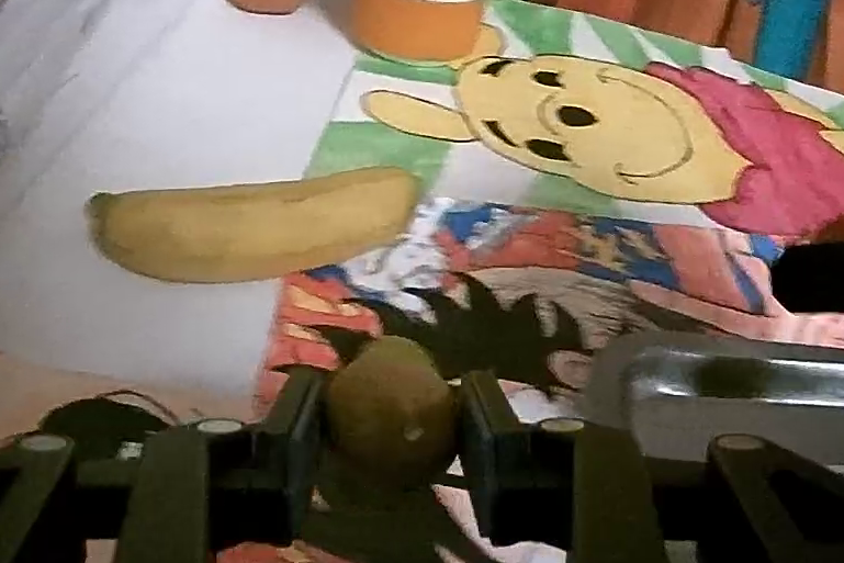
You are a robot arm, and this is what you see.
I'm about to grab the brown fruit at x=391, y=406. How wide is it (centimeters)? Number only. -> 2.5
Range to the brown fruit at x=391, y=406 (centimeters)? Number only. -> 13.4
